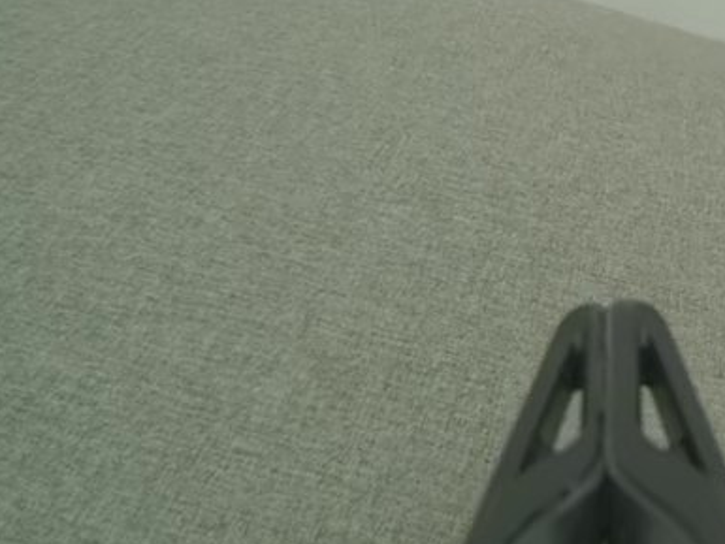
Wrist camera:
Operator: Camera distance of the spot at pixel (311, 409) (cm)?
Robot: About 21.1 cm from the camera.
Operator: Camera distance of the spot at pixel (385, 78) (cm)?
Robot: About 32.5 cm from the camera.
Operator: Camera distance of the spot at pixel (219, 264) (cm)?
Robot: About 24.5 cm from the camera.
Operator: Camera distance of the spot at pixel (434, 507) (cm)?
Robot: About 19.3 cm from the camera.
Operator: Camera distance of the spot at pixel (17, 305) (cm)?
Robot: About 23.5 cm from the camera.
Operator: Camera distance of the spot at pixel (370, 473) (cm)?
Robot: About 20.0 cm from the camera.
